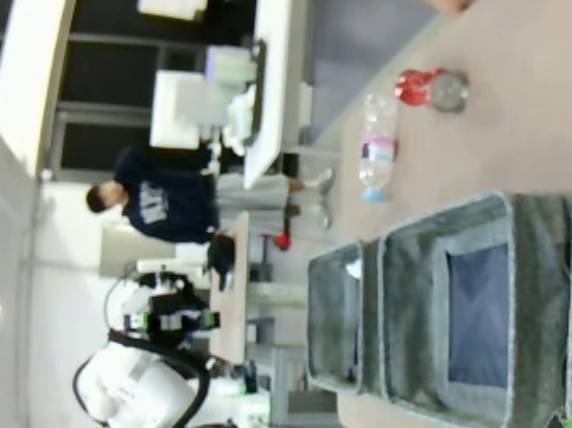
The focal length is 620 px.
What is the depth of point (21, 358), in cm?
510.6
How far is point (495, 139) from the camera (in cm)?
67.8
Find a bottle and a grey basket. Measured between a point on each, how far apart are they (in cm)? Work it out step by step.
Bottle: pixel (380, 108), depth: about 94.1 cm
Grey basket: pixel (530, 223), depth: about 51.6 cm
Gap in the image plane: about 25.2 cm
Depth gap = 94.1 - 51.6 = 42.5 cm
Distance = sqrt(gap in the image plane^2 + depth gap^2) = sqrt(25.2^2 + 42.5^2) = 49.4 cm
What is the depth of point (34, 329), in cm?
552.0
